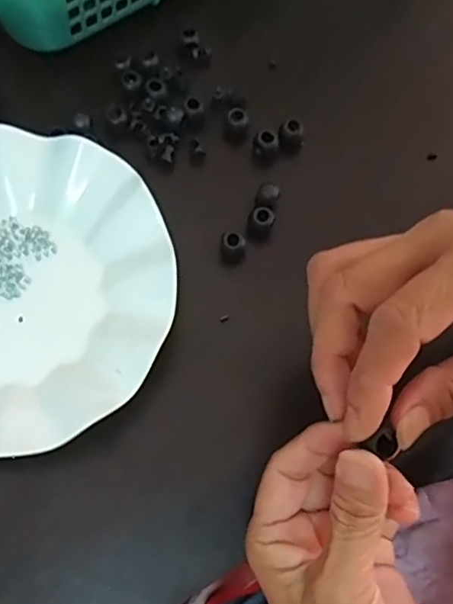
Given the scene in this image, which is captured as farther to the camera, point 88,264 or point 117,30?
point 117,30

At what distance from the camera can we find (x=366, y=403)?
7.95 inches

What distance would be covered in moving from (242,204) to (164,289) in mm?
81

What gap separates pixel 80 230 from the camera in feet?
1.092

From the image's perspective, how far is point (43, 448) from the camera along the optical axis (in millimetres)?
268

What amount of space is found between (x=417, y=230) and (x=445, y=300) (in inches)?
1.44

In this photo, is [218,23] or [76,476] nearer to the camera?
[76,476]

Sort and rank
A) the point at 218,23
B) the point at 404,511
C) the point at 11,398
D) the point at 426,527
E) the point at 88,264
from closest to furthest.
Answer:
1. the point at 404,511
2. the point at 11,398
3. the point at 88,264
4. the point at 426,527
5. the point at 218,23

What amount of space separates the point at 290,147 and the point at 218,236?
73 mm

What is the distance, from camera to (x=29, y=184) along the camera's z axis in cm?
33.7

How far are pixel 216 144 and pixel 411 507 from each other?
0.251 m

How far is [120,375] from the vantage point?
29.1 cm

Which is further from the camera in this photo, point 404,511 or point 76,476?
point 76,476

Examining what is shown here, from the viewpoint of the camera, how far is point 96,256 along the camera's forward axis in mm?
329

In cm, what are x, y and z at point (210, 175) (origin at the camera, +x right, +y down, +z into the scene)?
(-1.1, -7.5, 36.5)

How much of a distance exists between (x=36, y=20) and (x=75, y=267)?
0.150 meters

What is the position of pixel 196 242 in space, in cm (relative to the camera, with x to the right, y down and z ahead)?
(-1.8, -3.3, 34.0)

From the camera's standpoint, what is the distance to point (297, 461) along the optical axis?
234 mm

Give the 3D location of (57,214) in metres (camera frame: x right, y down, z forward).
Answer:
(-0.099, -0.049, 0.334)

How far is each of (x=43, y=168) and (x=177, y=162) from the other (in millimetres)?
80

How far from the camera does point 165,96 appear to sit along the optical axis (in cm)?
37.4

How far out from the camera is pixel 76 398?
0.942ft

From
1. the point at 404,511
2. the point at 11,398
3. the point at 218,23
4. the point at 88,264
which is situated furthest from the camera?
the point at 218,23
